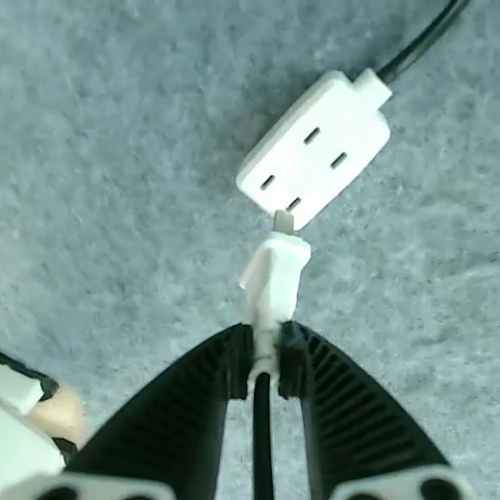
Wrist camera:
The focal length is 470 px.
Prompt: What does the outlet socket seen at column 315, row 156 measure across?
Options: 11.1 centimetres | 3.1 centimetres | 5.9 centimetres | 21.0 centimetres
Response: 3.1 centimetres

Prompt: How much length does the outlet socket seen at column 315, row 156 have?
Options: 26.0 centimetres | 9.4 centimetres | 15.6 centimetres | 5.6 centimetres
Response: 5.6 centimetres

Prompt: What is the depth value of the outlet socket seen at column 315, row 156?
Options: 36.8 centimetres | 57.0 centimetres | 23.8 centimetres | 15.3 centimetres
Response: 15.3 centimetres

